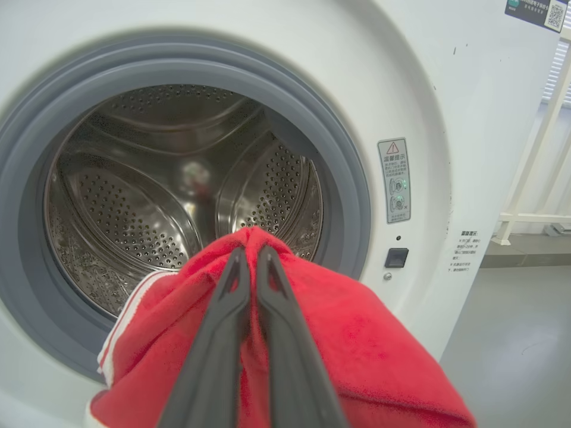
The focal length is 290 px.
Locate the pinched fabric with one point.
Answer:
(360, 345)

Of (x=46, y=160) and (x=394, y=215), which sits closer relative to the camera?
(x=46, y=160)

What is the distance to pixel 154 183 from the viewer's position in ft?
1.741

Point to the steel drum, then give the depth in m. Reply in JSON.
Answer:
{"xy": [158, 191], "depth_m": 0.540}

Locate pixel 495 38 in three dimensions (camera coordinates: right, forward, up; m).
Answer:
(0.162, 0.231, 0.135)

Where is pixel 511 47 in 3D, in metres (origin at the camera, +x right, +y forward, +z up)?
(0.180, 0.238, 0.132)

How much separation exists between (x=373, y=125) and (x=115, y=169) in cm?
44.5

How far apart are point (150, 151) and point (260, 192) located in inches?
8.68

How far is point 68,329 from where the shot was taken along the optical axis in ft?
0.783

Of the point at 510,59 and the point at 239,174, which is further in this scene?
the point at 239,174

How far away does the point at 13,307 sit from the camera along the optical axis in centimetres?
20.3

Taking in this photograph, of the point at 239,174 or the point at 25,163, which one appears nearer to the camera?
the point at 25,163

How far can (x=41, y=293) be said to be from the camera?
0.725 feet

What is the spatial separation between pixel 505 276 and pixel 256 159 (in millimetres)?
1228

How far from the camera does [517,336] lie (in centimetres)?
91.3

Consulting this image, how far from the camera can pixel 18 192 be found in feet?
0.588

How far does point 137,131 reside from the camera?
463 mm

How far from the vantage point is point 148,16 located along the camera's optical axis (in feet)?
0.547

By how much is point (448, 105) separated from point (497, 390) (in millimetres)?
782
